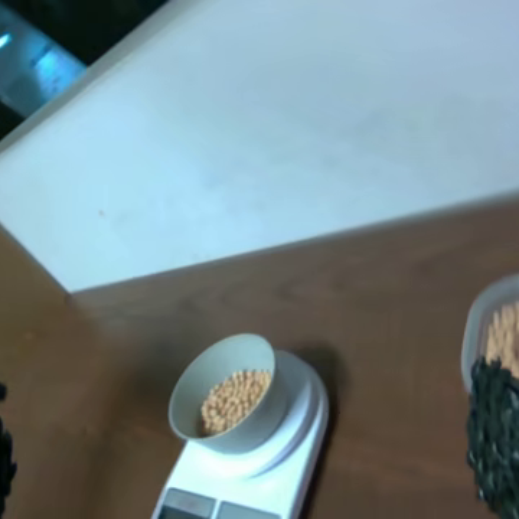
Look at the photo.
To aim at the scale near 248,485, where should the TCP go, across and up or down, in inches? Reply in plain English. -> 0.9 inches to the right and 11.4 inches down, then it's aligned.
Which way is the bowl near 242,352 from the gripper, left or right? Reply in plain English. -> Should be right.
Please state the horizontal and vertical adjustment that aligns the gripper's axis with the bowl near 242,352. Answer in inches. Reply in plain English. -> The in-plane displacement from the gripper axis to the bowl near 242,352 amounts to 0.8 inches to the right and 8.9 inches down.
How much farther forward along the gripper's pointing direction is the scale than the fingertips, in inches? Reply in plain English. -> Roughly 8.8 inches ahead of the tips.
